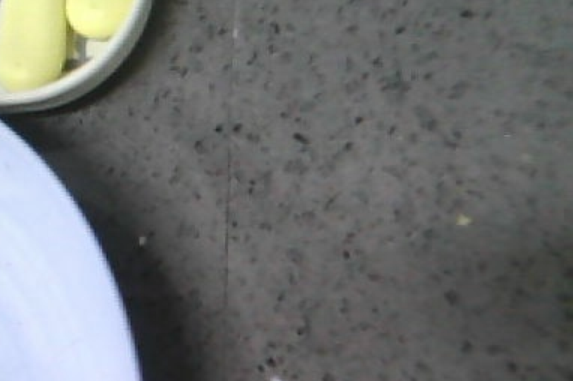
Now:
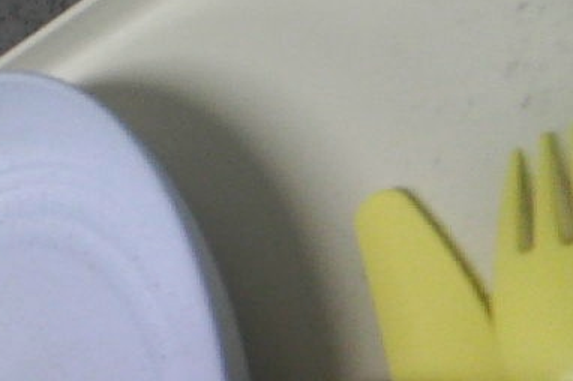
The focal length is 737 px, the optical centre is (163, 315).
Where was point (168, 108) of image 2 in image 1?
out of view
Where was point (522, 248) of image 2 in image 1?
out of view
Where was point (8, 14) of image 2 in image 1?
out of view
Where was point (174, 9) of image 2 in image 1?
out of view
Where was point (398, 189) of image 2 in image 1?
out of view
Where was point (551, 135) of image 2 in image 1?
out of view
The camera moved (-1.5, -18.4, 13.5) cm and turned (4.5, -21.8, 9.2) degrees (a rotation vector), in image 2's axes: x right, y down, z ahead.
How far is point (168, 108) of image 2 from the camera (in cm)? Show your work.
Match in image 1: out of view, so can't triangulate
Depth ≈ 19.1 cm
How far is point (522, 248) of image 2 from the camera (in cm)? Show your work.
Match in image 1: out of view, so can't triangulate
Depth ≈ 11.8 cm
